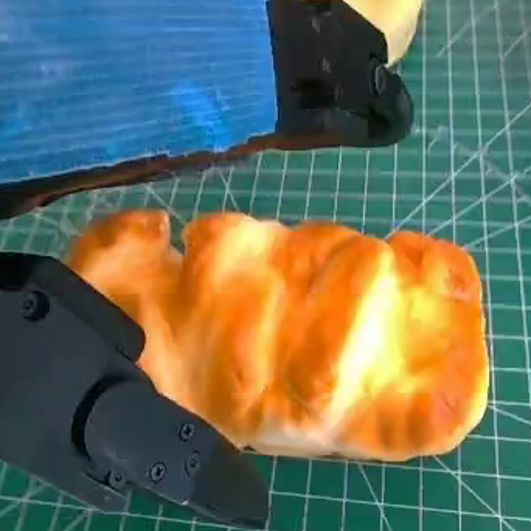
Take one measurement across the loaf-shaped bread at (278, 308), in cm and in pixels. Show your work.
Physical size ≈ 5.7 cm
Opposite edges: (265, 454), (286, 225)
Size in the image = √((286 - 265)² + (454 - 225)²) = 230 px
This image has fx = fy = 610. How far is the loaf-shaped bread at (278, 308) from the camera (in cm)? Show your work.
Distance from the camera = focal length · physical size / size in the image = 610 · 5.7 / 230 = 15.1 cm
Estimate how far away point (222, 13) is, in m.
0.075
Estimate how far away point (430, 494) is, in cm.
15.5
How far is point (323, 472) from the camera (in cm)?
16.1
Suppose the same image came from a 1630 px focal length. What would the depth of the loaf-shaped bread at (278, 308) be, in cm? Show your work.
Distance from the camera = focal length · physical size / size in the image = 1630 · 5.7 / 230 = 40.4 cm
